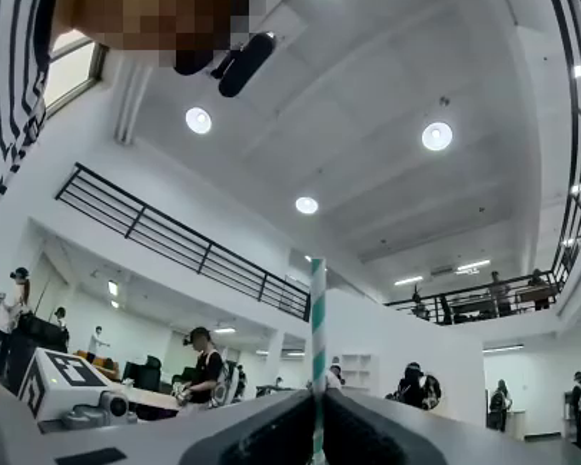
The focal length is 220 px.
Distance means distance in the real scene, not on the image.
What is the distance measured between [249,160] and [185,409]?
533.0cm

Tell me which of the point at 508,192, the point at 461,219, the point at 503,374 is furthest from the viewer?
the point at 461,219

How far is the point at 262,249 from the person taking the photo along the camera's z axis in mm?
5480

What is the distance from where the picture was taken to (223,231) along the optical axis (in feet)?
16.46

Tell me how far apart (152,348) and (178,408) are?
6.97 m

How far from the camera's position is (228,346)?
25.542ft

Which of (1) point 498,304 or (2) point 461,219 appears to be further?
(2) point 461,219

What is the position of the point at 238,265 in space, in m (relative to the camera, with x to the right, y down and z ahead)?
(-1.157, 0.697, 4.711)

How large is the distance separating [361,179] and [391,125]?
1536mm

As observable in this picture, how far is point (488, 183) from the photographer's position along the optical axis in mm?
4235

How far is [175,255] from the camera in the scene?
4093 mm

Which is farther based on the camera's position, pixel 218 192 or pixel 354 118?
pixel 218 192

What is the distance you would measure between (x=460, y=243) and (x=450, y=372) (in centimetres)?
502.4

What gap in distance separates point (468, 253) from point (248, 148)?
24.986 feet

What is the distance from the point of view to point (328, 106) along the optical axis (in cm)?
423.5

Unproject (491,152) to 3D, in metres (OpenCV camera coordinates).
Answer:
(4.412, -2.114, 3.721)

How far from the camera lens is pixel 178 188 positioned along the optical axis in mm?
4772

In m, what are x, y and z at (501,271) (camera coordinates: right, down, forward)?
(8.035, 1.048, 5.920)

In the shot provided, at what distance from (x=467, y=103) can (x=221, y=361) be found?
19.048ft

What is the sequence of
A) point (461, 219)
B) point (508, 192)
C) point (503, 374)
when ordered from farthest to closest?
1. point (461, 219)
2. point (508, 192)
3. point (503, 374)

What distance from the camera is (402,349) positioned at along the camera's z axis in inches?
120.15

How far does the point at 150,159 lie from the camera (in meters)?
4.65

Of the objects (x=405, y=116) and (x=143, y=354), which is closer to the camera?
(x=405, y=116)
